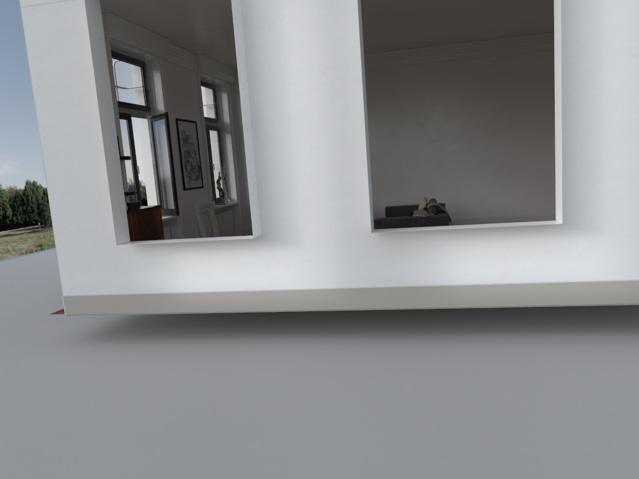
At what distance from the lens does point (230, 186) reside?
1317 cm

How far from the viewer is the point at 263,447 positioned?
4.05m

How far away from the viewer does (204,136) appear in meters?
11.4

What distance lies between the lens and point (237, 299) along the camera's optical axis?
21.1ft

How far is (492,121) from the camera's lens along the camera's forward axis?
39.5 feet

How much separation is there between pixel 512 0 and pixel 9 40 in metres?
9.30

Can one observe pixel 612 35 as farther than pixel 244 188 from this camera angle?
No

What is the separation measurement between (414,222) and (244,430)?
566 cm

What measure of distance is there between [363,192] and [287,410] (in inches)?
97.8

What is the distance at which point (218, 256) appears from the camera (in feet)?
21.0

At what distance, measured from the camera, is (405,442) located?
396 centimetres

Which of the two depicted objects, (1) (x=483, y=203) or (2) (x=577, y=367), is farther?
(1) (x=483, y=203)

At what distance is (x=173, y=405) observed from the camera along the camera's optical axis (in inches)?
193

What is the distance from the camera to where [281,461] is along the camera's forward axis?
384cm

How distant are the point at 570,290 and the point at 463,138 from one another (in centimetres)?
715

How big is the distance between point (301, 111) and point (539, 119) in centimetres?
778

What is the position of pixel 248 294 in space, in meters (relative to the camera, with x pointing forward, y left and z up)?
(6.41, 0.82, -0.50)

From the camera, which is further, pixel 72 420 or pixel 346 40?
pixel 346 40

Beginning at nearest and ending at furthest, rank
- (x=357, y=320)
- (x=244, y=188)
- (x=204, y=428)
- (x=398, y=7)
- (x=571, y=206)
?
1. (x=204, y=428)
2. (x=571, y=206)
3. (x=357, y=320)
4. (x=398, y=7)
5. (x=244, y=188)

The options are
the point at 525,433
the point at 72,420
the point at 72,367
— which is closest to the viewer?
the point at 525,433

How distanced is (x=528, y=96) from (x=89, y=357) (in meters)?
10.0

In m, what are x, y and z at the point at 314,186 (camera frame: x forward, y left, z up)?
(6.04, 0.05, 0.71)

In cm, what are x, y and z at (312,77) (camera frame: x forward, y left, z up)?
(586, 8, 185)
